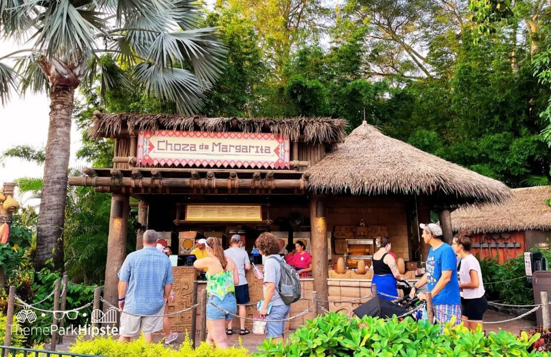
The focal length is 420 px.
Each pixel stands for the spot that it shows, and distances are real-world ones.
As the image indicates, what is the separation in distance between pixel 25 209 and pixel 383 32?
792 inches

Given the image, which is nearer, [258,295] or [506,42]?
[258,295]

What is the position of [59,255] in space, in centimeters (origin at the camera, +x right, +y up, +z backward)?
(-467, -166, -898)

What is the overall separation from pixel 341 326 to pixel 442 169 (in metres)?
6.25

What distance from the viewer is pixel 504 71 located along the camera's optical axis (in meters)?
15.9

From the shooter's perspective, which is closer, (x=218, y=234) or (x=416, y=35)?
(x=218, y=234)

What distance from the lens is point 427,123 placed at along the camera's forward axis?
732 inches

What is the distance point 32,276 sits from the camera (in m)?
7.65

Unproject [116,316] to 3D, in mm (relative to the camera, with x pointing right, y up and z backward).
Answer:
(-2756, -2402, -7203)

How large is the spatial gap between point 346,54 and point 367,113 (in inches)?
116

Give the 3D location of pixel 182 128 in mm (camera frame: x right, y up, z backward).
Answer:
(-1864, 994, -8297)

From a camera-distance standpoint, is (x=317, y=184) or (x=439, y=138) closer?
(x=317, y=184)

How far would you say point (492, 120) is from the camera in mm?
16062

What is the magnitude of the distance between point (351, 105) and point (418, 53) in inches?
367

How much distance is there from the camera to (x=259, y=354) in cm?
267

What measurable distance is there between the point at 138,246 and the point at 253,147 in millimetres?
3694

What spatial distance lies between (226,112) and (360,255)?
22.7ft

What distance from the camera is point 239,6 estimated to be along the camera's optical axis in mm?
20781

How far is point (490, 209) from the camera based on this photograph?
1491 cm

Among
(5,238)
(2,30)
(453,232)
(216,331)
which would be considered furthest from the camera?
(453,232)

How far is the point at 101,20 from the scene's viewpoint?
31.3 ft

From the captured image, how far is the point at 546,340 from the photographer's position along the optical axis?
328 centimetres

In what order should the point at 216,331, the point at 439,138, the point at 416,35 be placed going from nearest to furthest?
the point at 216,331, the point at 439,138, the point at 416,35
